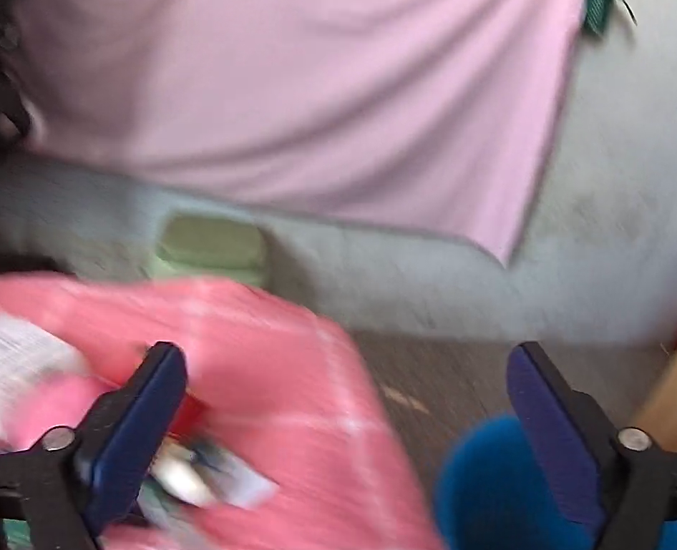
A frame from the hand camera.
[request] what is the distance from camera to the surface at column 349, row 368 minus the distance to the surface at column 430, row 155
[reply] Just about -25.8 in.
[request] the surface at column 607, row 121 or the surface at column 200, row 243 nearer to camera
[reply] The surface at column 200, row 243 is closer to the camera.
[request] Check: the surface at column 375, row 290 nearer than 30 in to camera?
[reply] no
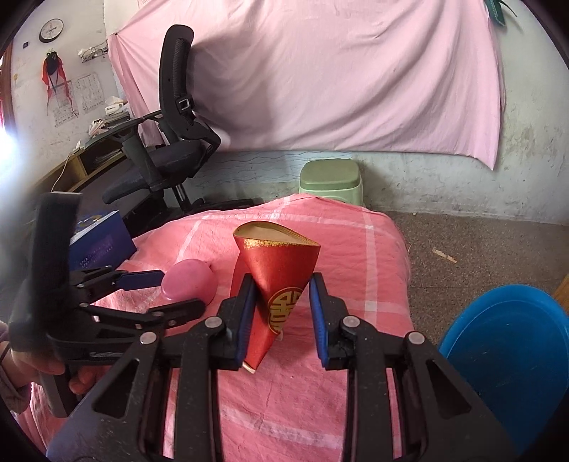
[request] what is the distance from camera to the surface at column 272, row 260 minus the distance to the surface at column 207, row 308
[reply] Just about -2.6 in.
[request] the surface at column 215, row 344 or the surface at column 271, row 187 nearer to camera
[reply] The surface at column 215, row 344 is closer to the camera.
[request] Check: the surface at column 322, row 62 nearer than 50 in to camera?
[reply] yes
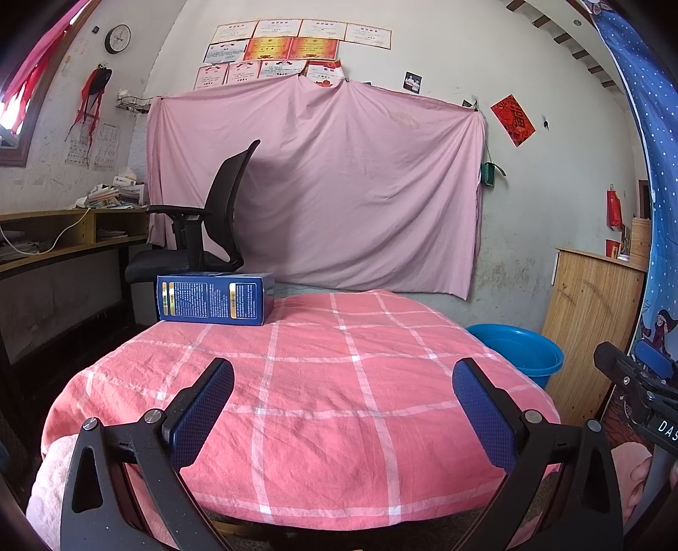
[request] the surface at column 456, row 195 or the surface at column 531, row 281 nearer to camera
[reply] The surface at column 456, row 195 is closer to the camera.
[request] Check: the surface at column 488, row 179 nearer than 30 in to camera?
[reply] no
